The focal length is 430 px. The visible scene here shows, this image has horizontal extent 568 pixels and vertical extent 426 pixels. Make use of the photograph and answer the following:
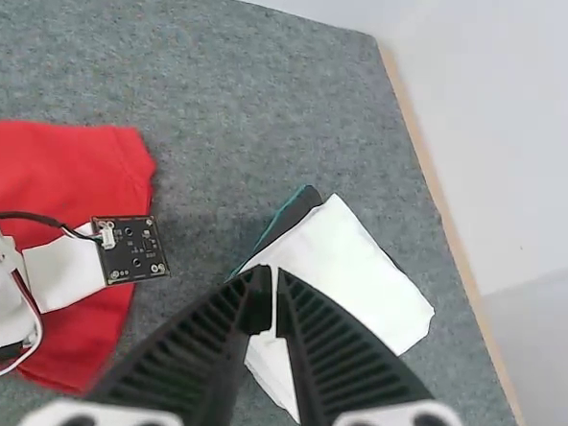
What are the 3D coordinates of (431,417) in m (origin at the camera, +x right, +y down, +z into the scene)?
(0.026, 0.036, 0.075)

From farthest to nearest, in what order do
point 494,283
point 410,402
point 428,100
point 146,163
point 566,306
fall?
point 428,100 > point 494,283 > point 566,306 > point 146,163 > point 410,402

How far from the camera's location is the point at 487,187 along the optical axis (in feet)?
1.713

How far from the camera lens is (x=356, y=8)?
1.954 ft

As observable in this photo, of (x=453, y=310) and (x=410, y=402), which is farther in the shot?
(x=453, y=310)

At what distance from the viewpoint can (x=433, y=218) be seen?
547 mm

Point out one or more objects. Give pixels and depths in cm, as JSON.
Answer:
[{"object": "folded white shirt", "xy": [345, 275], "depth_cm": 37.8}]

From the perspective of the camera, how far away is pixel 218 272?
15.33 inches

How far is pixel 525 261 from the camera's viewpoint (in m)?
0.486

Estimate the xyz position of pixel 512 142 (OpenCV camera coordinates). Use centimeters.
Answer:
(26.4, -8.1, 49.0)

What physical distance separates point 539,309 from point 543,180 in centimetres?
14.3

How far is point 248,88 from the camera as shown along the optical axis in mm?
496

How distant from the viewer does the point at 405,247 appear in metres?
0.505

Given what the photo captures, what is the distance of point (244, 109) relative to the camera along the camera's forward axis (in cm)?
48.0

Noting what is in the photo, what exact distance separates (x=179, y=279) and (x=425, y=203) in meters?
0.332

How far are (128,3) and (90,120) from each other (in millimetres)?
159

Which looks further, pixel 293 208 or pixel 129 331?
pixel 293 208

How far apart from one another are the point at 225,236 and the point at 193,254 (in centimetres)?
3.6
